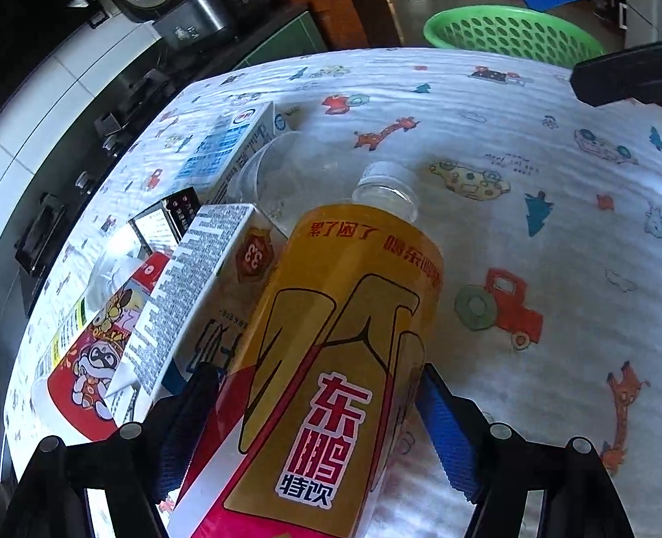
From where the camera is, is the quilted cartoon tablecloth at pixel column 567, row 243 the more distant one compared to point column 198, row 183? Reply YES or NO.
NO
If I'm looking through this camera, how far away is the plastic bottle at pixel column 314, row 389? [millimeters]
79 mm
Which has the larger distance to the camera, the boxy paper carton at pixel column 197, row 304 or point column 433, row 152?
point column 433, row 152
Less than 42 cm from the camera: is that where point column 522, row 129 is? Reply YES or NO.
YES
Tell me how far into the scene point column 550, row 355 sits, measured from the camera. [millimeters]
111 mm
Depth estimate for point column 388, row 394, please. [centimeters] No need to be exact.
9 cm
